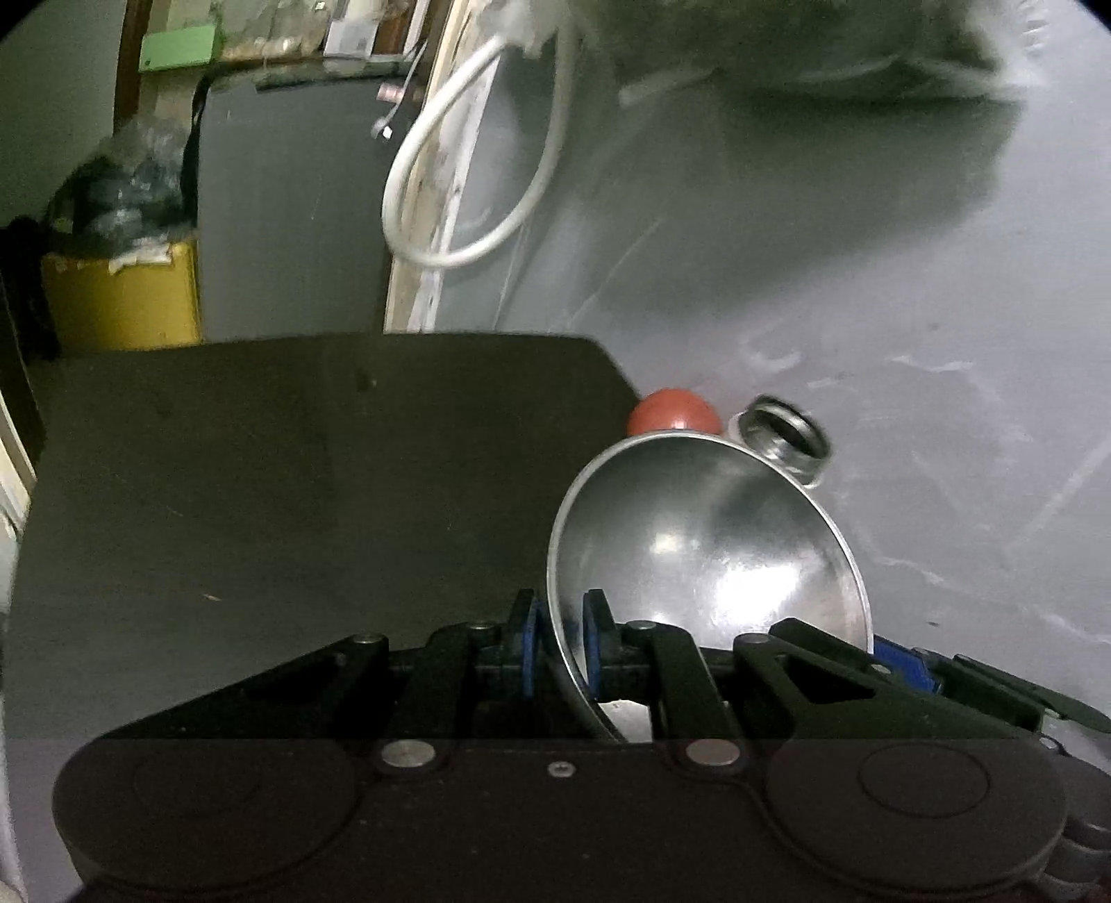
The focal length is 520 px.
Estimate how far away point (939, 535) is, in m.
0.232
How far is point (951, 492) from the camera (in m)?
0.224
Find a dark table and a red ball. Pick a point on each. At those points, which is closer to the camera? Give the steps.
Dark table: pixel (278, 487), depth: about 27.5 cm
Red ball: pixel (674, 414), depth: about 34.2 cm
Depths: 27.5 < 34.2
Answer: dark table
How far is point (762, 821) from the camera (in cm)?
4.4
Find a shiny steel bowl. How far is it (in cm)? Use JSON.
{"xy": [709, 556], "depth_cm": 19.9}
